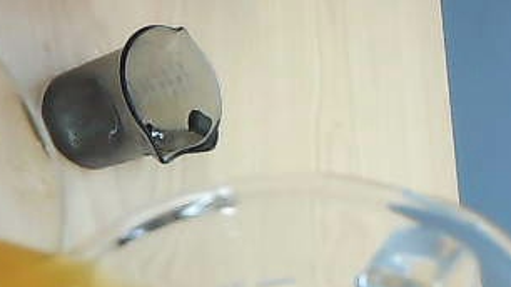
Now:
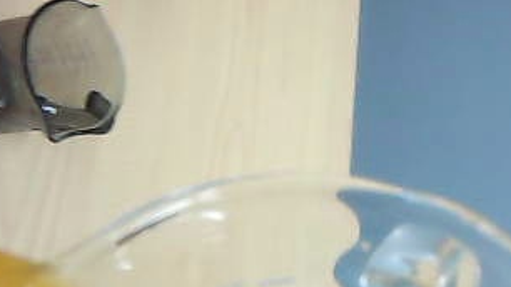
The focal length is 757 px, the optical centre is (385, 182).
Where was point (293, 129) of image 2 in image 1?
[390, 119]
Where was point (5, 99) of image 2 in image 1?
[116, 130]
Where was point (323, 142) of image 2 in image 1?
[422, 127]
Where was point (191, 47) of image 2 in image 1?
[279, 54]
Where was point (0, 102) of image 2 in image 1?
[112, 134]
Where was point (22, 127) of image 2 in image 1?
[135, 154]
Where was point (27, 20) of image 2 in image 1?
[120, 53]
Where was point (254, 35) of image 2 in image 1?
[338, 33]
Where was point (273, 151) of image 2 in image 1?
[374, 143]
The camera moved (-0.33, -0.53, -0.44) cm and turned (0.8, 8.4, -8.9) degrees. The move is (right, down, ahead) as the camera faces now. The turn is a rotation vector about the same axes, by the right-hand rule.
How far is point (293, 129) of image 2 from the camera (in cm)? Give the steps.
Match in image 1: (390, 119)
Lens distortion: small
With the camera's turn undone = (390, 119) rotated by (-0.8, -8.4, 8.9) degrees = (288, 122)
Shift in y = 122 - 129 = -7 px, too small to triangulate
Depth ≈ 63.4 cm
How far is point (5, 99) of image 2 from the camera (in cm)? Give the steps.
Match in image 1: (116, 130)
Lens distortion: small
With the camera's turn undone = (116, 130) rotated by (-0.8, -8.4, 8.9) degrees = (-4, 85)
Shift in y = 85 - 99 = -14 px
Pixels from centre = 85 - 182 = -97 px
Depth = (focal length * move down - pixels from centre * move ahead) / shift = (757 * (-0.53) - (-97) * (-0.44)) / (-14) = (-401.21 - 42.68) / (-14) = -443.89 / (-14) = 31.7 cm
